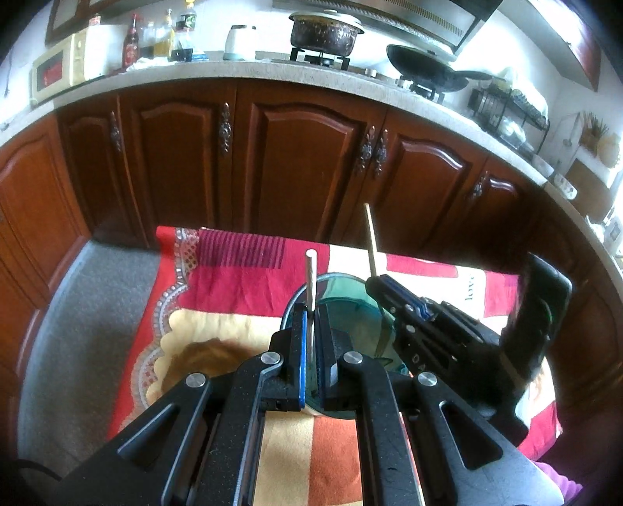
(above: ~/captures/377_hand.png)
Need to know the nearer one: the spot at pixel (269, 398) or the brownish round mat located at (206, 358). spot at pixel (269, 398)
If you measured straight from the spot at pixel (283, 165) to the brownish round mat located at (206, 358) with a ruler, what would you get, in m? 0.560
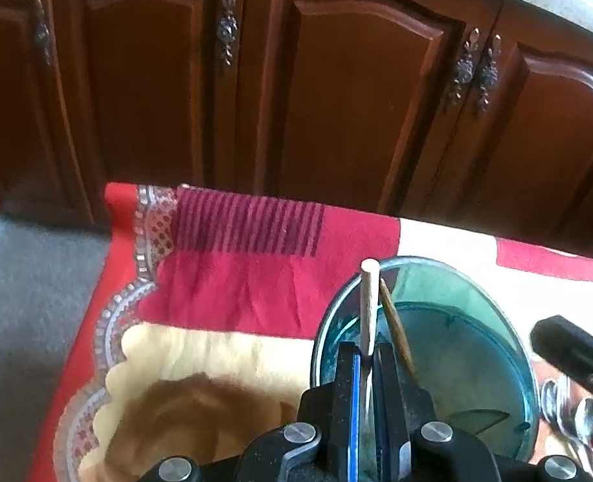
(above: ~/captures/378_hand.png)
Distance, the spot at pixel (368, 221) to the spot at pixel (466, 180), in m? 0.495
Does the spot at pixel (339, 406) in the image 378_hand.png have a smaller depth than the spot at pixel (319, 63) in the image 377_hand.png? yep
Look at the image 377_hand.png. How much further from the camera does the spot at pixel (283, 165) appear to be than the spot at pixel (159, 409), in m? 0.613
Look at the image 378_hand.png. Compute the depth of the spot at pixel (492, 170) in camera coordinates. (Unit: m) 0.711
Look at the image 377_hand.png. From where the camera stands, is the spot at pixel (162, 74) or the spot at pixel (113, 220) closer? spot at pixel (162, 74)
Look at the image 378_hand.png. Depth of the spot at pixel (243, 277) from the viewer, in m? 0.335
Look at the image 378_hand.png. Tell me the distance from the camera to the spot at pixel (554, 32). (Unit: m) 0.490
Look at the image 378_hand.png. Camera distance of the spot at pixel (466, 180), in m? 0.739
